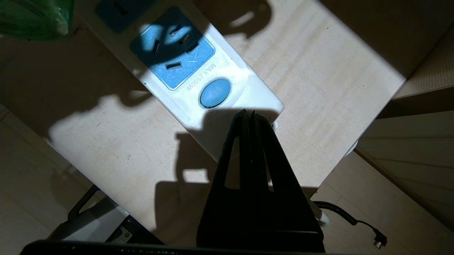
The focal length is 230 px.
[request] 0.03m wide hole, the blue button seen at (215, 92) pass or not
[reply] yes
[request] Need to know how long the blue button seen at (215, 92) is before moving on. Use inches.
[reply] around 0.9in
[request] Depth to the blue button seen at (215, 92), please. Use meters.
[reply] around 0.140m
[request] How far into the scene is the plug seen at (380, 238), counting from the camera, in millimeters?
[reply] around 962mm
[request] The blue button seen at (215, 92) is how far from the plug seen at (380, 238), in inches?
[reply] around 45.9in
